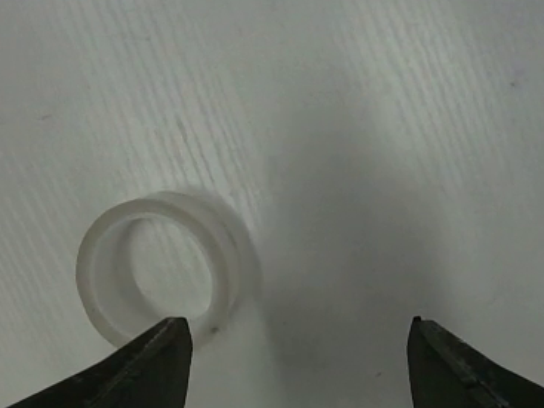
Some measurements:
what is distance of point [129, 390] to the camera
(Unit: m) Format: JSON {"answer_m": 0.098}
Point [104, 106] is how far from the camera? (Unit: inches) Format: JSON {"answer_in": 7.5}
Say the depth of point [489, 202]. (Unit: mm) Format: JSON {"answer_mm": 178}
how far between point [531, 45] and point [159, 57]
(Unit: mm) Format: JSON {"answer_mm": 111}
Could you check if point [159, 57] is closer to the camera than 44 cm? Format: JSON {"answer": true}
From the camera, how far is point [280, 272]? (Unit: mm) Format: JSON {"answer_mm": 190}
